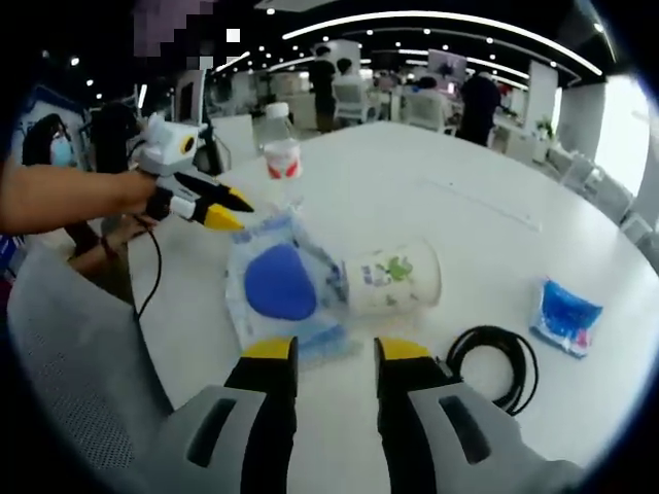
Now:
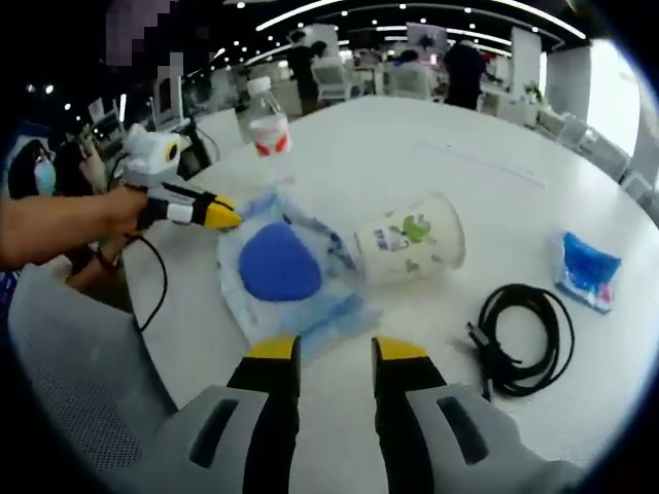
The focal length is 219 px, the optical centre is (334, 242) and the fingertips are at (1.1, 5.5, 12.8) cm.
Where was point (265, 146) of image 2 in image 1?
[276, 170]
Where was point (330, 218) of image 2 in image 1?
[332, 250]
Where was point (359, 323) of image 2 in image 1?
[340, 351]
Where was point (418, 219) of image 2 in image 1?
[402, 261]
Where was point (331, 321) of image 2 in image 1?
[316, 344]
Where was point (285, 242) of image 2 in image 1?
[290, 264]
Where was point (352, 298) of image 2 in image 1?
[337, 328]
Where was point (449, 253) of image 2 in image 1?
[426, 294]
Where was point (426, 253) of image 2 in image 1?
[406, 291]
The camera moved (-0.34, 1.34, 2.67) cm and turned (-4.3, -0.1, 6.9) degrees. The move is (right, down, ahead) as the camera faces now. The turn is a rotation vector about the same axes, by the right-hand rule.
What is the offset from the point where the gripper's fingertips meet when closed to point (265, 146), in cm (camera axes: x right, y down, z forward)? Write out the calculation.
In image 1: (276, 170)
Lens distortion: too large to triangulate
Depth by eye ~ 27.0 cm
Right of the camera ~ -9.5 cm
Down from the camera ~ -13.2 cm
Offset = (right, down, depth) - fingertips = (-9.5, -13.2, 27.0) - (1.1, 5.5, 12.8) = (-10.6, -18.7, 14.2) cm
Is that point where the fingertips would close? no
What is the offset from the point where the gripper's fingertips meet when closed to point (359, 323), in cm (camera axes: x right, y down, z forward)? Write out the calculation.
In image 1: (340, 351)
Lens distortion: small
Without the rotation = (340, 351) rotated by (4.3, 0.1, -6.9) degrees = (352, 330)
Shift in x = 352 - 359 = -7 px, too small to triangulate
Depth by eye ~ 15.9 cm
Right of the camera ~ 2.0 cm
Down from the camera ~ 6.2 cm
Offset = (right, down, depth) - fingertips = (2.0, 6.2, 15.9) - (1.1, 5.5, 12.8) = (0.9, 0.7, 3.1) cm
Is that point where the fingertips would close? no
